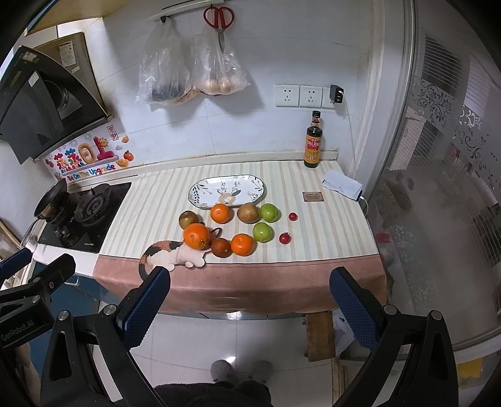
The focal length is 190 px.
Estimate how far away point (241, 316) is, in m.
1.065
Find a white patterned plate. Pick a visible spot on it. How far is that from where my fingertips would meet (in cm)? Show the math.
Where the fingertips would meet: pixel (250, 266), depth ≈ 12.9 cm
White patterned plate: pixel (232, 190), depth ≈ 71.5 cm
Forward = object depth − fingertip depth = 71.5 − 12.9 = 58.6 cm
Right of the fingertips ≈ -6.4 cm
Down from the fingertips ≈ -12.2 cm
Distance = √(forward² + right² + down²) = √(58.6² + (-6.4)² + (-12.2)²) = 60.2 cm
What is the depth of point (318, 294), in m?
0.487
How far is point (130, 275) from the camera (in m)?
0.514
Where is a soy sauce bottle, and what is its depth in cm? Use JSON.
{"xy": [313, 132], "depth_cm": 65.8}
